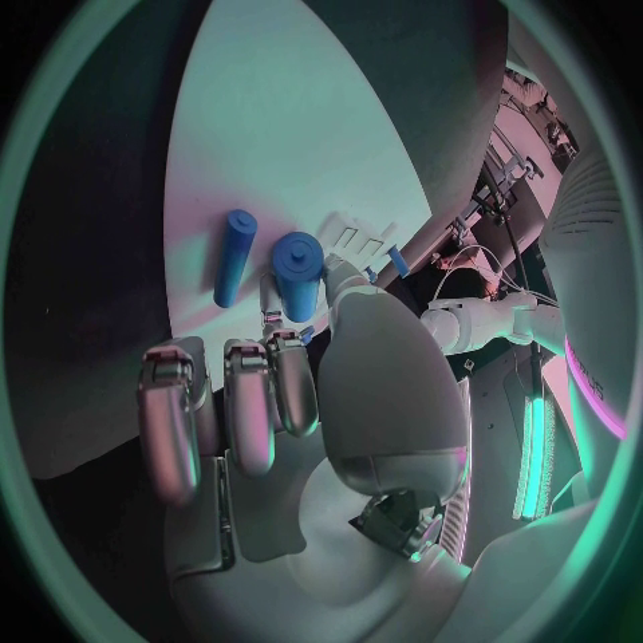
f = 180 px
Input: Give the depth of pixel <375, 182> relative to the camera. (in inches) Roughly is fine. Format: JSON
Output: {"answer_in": 5}
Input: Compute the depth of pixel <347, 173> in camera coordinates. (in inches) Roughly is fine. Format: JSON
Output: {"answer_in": 4}
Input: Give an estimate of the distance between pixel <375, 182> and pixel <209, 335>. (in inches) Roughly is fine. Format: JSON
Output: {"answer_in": 7}
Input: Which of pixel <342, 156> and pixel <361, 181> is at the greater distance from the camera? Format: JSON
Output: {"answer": "pixel <361, 181>"}
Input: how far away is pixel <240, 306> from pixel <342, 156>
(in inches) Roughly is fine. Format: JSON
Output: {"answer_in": 5}
